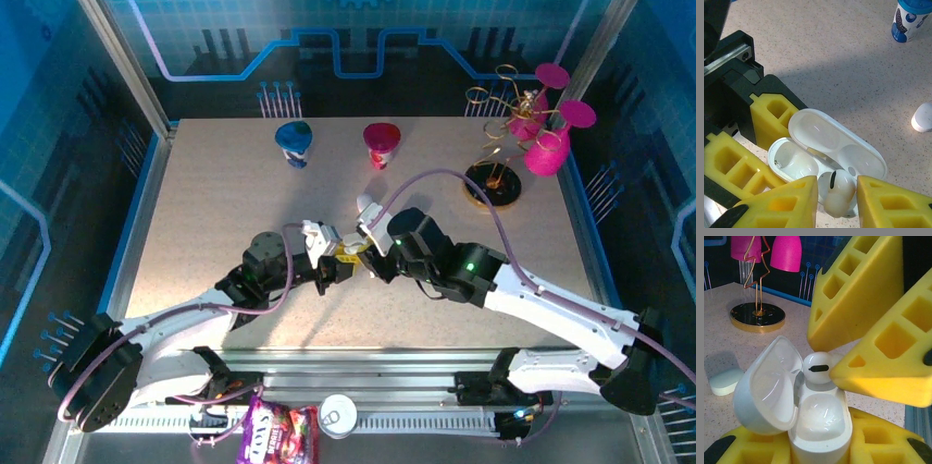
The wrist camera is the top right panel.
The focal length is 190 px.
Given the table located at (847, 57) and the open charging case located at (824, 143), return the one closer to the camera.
open charging case
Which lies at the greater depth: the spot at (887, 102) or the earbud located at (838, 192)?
spot at (887, 102)
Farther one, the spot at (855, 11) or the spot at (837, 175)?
spot at (855, 11)
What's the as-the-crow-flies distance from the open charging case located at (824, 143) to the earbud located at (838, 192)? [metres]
0.027
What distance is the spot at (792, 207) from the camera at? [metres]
0.072
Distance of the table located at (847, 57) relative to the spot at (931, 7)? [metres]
0.197
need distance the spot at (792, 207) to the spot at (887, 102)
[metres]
0.342
